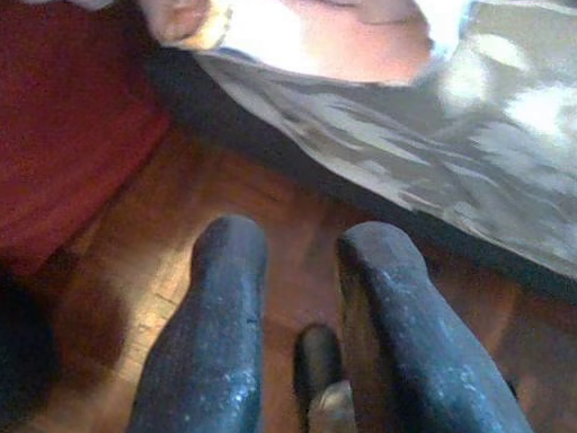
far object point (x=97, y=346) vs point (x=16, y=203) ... point (x=97, y=346)
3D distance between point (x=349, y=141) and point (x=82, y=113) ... 30 centimetres
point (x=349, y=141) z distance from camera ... 40 centimetres
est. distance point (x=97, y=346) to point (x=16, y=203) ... 27 centimetres
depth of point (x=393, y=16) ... 24 centimetres
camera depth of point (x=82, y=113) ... 49 centimetres
